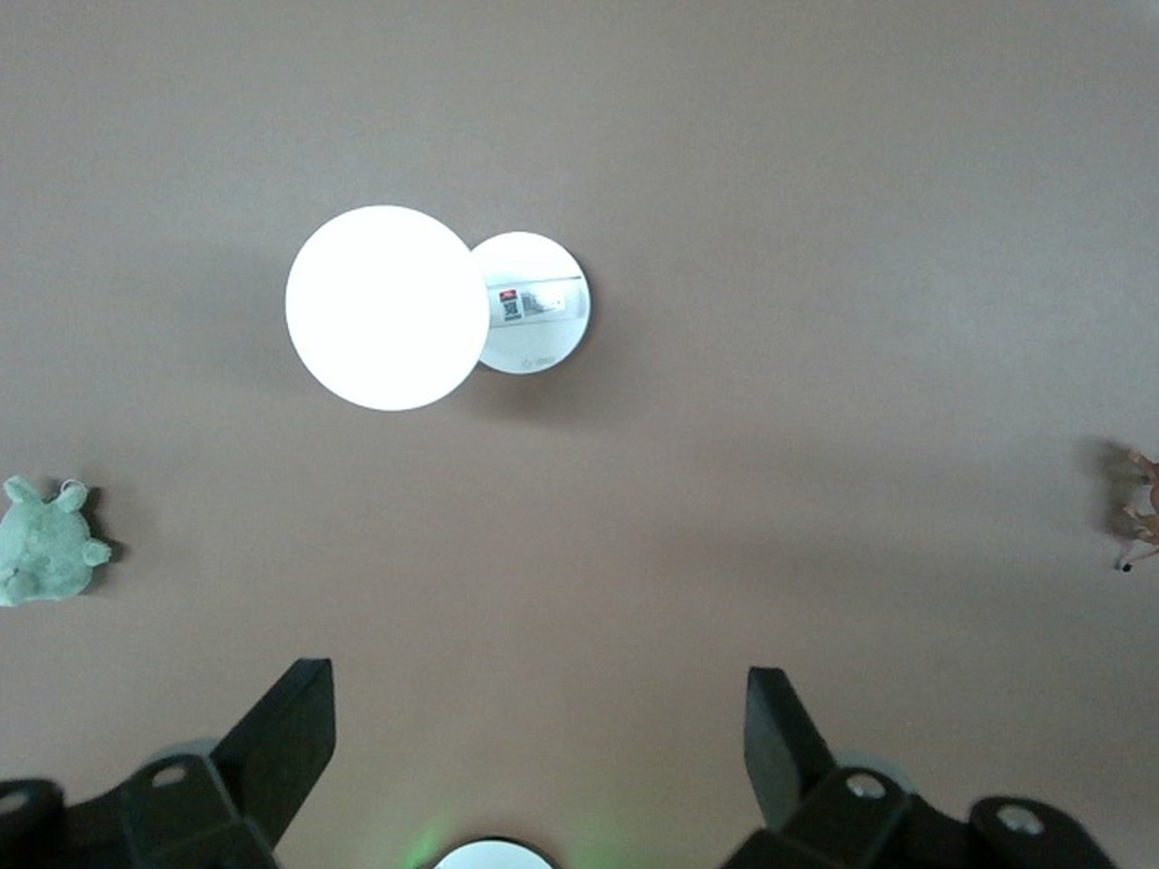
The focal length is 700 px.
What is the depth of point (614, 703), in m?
0.68
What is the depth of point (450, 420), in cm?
64.0
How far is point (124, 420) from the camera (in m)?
0.65
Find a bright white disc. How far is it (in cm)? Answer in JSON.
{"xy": [384, 288], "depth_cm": 40.1}
